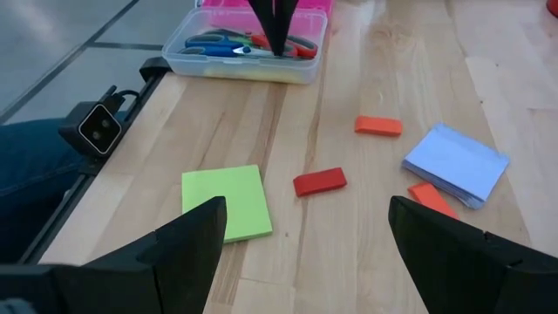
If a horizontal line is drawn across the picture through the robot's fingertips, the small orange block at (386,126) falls above it.
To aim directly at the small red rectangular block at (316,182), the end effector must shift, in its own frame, down.
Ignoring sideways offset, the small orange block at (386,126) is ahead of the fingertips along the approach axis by 20.8 cm.
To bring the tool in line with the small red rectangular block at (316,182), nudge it right.
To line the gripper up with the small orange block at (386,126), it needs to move 10.7 cm right.
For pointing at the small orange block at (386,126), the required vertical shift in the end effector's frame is down.
